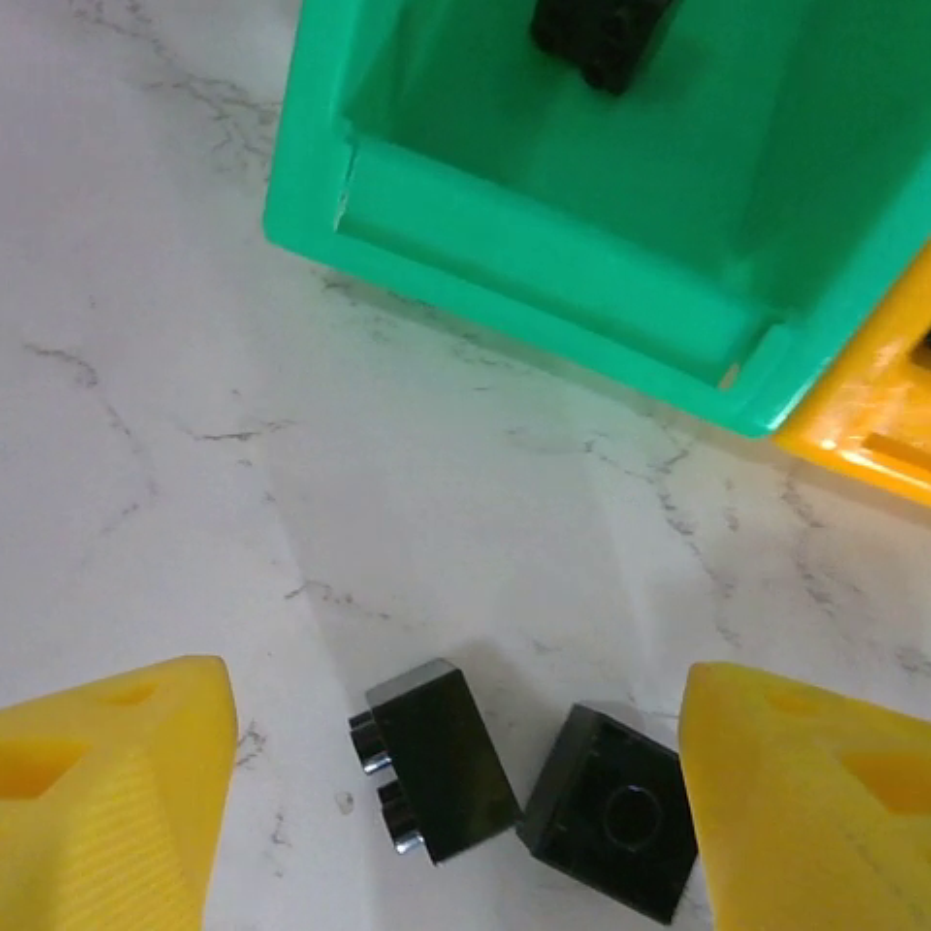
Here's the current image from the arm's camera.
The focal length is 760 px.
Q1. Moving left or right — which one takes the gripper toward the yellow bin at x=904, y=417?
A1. right

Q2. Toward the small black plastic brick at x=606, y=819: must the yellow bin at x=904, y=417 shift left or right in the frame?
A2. left

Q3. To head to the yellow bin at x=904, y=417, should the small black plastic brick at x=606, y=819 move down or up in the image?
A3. up

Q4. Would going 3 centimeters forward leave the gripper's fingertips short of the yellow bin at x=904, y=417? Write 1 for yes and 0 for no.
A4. 1

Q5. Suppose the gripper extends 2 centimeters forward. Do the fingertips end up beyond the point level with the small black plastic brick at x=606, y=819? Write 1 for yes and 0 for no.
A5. 0

